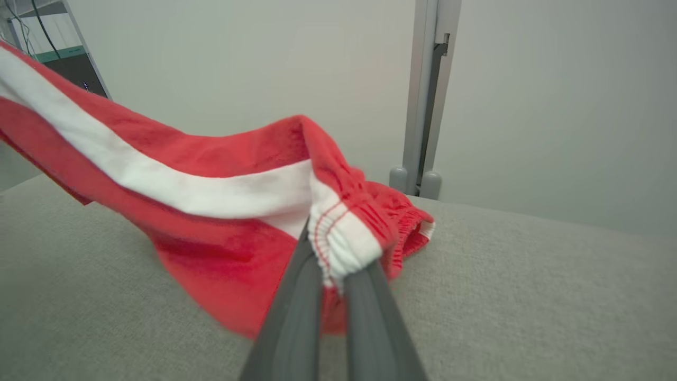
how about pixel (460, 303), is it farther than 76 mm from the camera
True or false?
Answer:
true
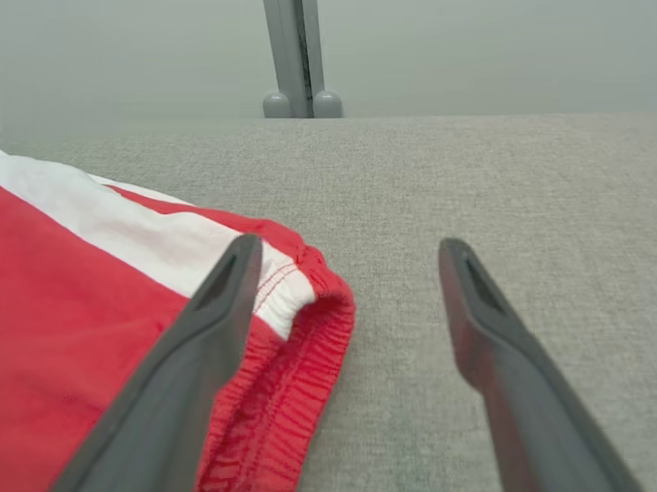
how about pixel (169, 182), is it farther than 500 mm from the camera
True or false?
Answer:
false
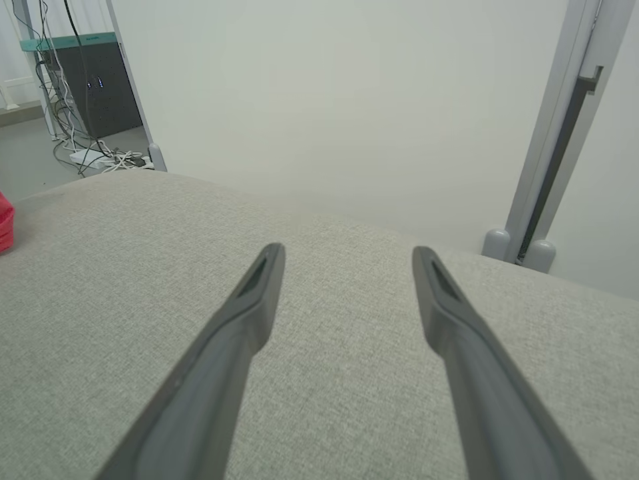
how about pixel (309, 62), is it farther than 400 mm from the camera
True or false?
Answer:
true
